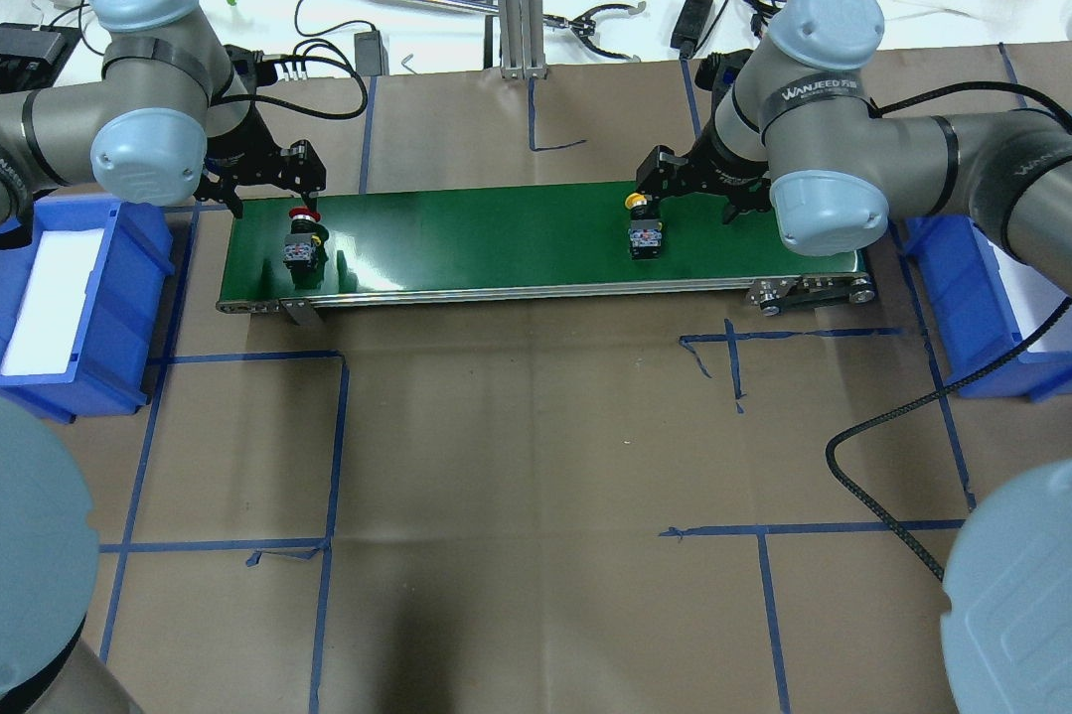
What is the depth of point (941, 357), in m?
0.846
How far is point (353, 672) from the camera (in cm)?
73.9
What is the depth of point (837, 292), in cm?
83.5
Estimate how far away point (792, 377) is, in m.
0.851
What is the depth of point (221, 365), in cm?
90.0
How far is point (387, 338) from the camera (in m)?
0.903
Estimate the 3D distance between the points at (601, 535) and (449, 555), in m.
0.172
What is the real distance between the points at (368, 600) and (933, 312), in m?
0.766
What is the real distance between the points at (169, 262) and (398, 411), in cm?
39.0
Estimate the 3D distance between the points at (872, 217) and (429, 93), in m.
0.769
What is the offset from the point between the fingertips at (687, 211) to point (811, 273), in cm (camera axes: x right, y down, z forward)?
15.3, 7.1, 1.9
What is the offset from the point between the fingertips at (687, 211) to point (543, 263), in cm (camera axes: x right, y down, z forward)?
-16.6, 5.5, 4.6
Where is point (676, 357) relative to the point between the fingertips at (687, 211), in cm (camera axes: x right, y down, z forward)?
0.0, 17.2, 5.7
